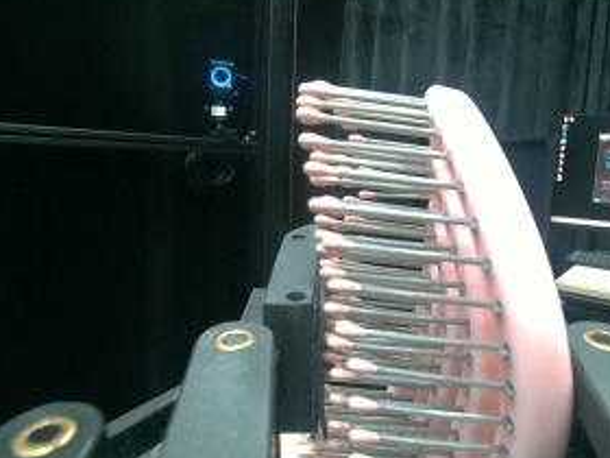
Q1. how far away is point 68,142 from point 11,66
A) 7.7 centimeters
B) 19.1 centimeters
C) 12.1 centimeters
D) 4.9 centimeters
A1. B)

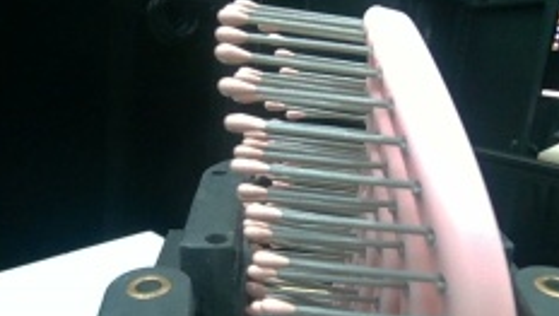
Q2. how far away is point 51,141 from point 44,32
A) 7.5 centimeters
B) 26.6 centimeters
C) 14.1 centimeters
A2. B)

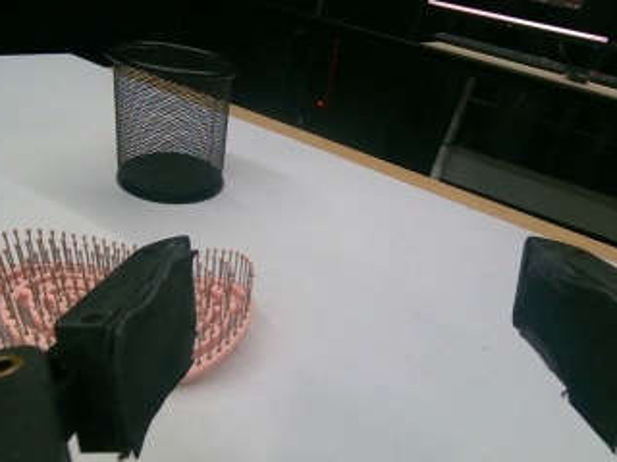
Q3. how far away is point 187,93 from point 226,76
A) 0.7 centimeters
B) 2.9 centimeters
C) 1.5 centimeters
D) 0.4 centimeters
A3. B)

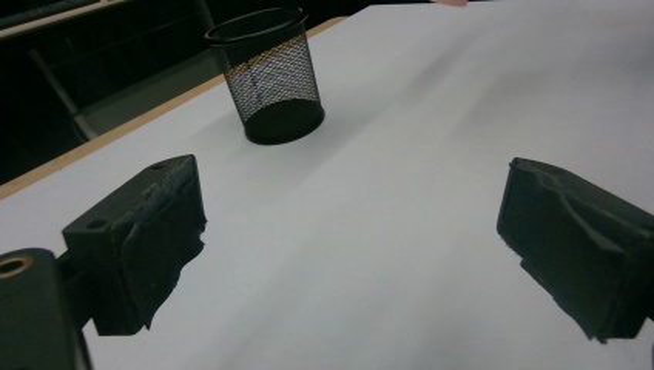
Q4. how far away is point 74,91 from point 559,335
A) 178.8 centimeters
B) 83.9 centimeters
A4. A)

